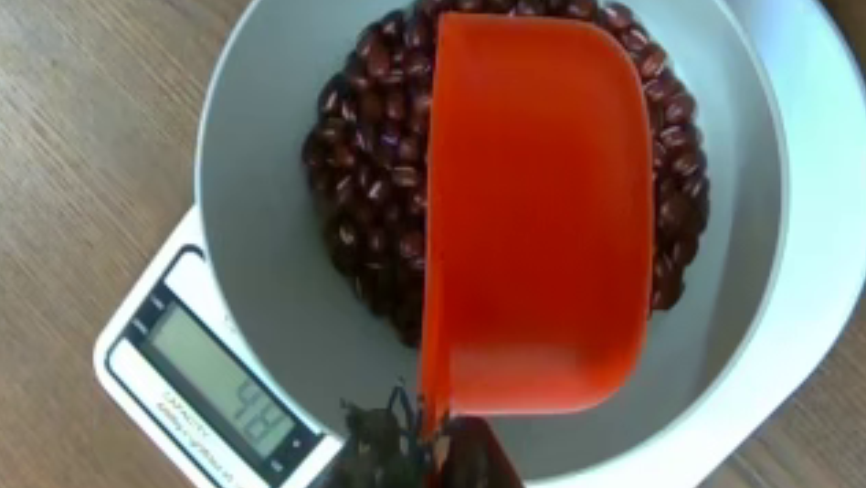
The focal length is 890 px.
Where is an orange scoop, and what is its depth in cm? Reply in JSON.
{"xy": [538, 198], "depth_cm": 11.1}
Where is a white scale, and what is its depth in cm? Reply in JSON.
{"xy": [179, 371], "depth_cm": 26.8}
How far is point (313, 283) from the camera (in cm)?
21.4
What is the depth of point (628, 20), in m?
0.199
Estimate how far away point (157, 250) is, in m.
0.290
